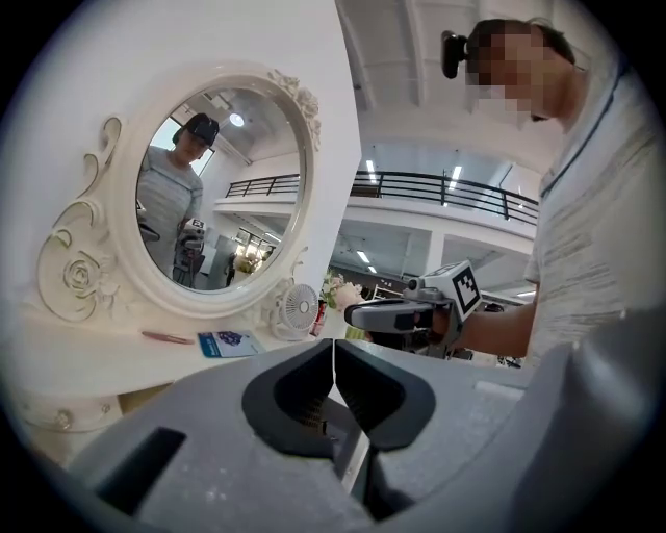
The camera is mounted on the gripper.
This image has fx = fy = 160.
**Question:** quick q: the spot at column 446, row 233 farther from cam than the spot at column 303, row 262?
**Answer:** Yes

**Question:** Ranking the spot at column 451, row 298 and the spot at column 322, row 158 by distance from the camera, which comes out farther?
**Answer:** Of the spot at column 451, row 298 and the spot at column 322, row 158, the more distant from the viewpoint is the spot at column 322, row 158.

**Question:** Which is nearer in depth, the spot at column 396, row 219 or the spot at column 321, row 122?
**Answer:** In the comparison between the spot at column 396, row 219 and the spot at column 321, row 122, the closer to the camera is the spot at column 321, row 122.

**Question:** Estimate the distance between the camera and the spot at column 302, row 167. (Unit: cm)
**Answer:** The depth of the spot at column 302, row 167 is 52.7 centimeters.

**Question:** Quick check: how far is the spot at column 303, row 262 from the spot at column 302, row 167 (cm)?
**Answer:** In the real scene, the spot at column 303, row 262 and the spot at column 302, row 167 are separated by 36.2 centimeters, point to point.

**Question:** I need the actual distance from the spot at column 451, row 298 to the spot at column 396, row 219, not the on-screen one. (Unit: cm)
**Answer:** Going straight from the spot at column 451, row 298 to the spot at column 396, row 219 covers 281.6 centimeters.

